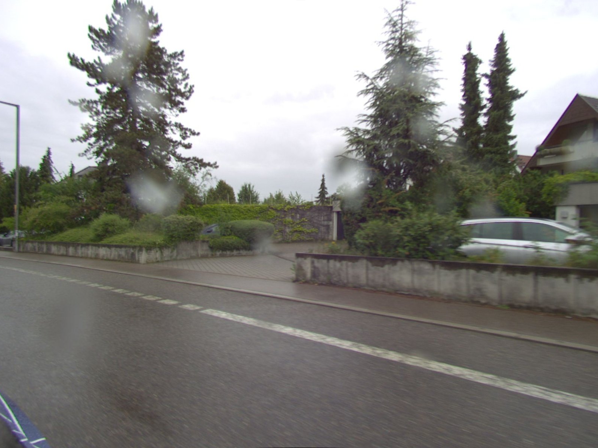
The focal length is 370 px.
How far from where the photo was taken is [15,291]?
8.96m

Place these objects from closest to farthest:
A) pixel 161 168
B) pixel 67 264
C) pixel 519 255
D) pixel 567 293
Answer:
pixel 567 293 → pixel 519 255 → pixel 67 264 → pixel 161 168

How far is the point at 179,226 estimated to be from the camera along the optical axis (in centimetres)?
1469

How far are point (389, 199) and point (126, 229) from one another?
1155 cm

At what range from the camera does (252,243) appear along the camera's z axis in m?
17.8

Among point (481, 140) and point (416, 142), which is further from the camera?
point (481, 140)

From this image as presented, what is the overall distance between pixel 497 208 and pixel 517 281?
10162 mm

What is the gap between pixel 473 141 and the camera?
82.7 ft

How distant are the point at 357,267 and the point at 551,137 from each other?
1092 inches

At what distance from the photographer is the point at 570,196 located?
14.2 m

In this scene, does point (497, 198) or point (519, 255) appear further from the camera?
point (497, 198)

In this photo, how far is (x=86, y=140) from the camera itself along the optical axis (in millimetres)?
21145

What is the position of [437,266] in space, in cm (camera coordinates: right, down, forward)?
(248, 74, 664)

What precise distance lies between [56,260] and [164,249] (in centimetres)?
605

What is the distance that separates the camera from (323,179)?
58.7 metres

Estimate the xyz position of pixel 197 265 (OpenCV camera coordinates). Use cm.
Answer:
(-353, 139, 1297)

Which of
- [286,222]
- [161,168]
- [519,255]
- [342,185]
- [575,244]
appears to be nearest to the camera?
[575,244]

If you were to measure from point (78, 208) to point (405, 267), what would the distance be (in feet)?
65.1

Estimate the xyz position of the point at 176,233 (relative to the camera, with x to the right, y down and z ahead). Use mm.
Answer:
(-4748, 344, 14581)

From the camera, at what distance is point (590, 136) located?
26262 mm

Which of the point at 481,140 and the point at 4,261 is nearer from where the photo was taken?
the point at 4,261

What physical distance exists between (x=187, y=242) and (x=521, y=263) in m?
11.9

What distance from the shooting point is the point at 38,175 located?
3476 cm
